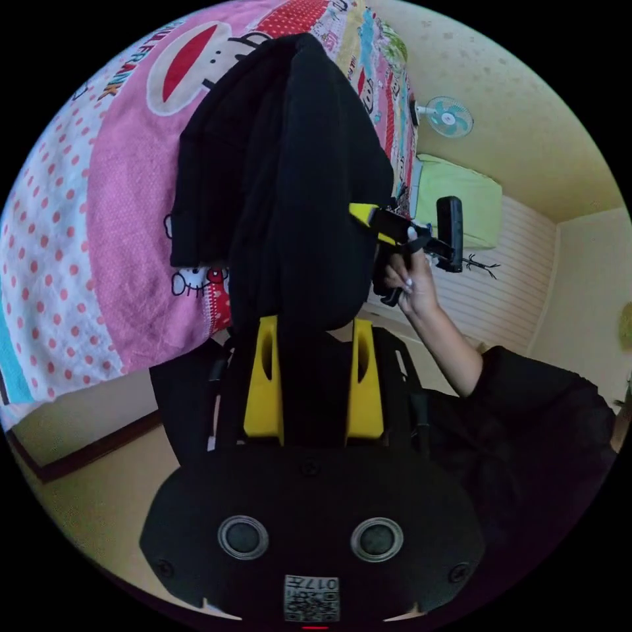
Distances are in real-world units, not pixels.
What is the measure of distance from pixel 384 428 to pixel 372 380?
2.2cm

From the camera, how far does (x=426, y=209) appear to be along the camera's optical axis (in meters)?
1.402

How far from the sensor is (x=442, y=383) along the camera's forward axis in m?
1.041

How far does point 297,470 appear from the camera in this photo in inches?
1.77

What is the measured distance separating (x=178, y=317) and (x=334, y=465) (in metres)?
0.162

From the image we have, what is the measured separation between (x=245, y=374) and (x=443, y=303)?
233.3 centimetres

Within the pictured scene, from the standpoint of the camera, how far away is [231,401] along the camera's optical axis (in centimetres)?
6.8

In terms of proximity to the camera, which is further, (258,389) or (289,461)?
(258,389)

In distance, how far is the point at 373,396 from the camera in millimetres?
72

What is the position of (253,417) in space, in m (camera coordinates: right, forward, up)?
(-0.026, 0.064, -0.037)

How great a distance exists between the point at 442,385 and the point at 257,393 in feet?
4.378

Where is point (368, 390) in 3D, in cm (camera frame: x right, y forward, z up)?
(2.1, 7.4, -2.9)

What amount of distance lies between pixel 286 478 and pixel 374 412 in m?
0.041

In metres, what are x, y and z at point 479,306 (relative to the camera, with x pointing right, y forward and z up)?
(1.854, 1.650, 0.190)

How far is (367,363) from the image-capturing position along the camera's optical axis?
0.087 meters

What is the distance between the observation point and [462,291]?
1702 mm

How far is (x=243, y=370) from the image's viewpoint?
8.1 cm

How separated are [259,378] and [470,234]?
6.993 ft

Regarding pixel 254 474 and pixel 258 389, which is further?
pixel 258 389

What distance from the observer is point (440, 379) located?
42.27 inches
